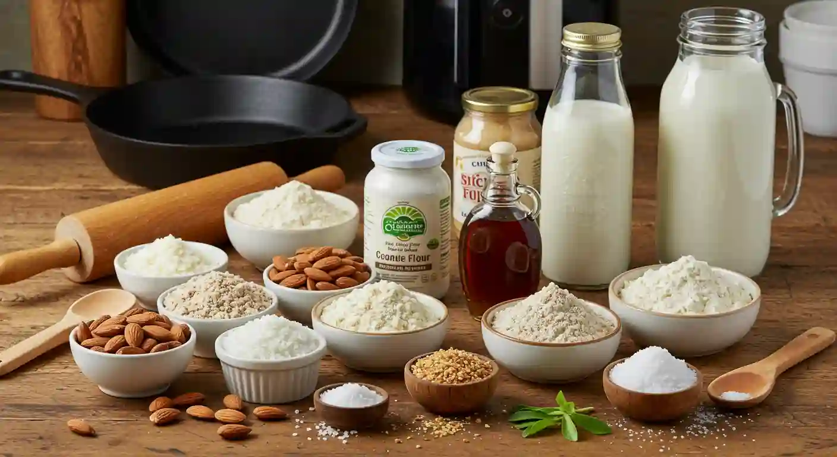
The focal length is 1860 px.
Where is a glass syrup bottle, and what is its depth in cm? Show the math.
Pixel: (500, 237)
Opposite edges: (480, 318), (510, 143)
Apparent size = sqrt((510 - 480)**2 + (318 - 143)**2) = 178 px
Physical size ~ 15.8 cm
Depth = focal length * physical size / apparent size = 1860 * 15.8 / 178 = 165.1 cm
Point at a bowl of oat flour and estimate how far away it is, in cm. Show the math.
Pixel: (685, 306)
Opposite edges: (609, 301), (758, 309)
Apparent size = sqrt((758 - 609)**2 + (309 - 301)**2) = 149 px
Physical size ~ 12.9 cm
Depth = focal length * physical size / apparent size = 1860 * 12.9 / 149 = 161.0 cm
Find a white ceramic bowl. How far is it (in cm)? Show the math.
Pixel: (685, 325)
Opposite edges: (611, 309), (752, 324)
Apparent size = sqrt((752 - 611)**2 + (324 - 309)**2) = 142 px
Physical size ~ 12.2 cm
Depth = focal length * physical size / apparent size = 1860 * 12.2 / 142 = 159.8 cm
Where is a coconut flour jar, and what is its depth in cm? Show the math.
Pixel: (408, 215)
Opposite edges: (402, 140), (415, 289)
Apparent size = sqrt((415 - 402)**2 + (289 - 140)**2) = 150 px
Physical size ~ 13.6 cm
Depth = focal length * physical size / apparent size = 1860 * 13.6 / 150 = 168.6 cm
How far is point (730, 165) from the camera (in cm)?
173.4
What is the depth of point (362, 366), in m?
1.588
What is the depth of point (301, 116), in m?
2.194
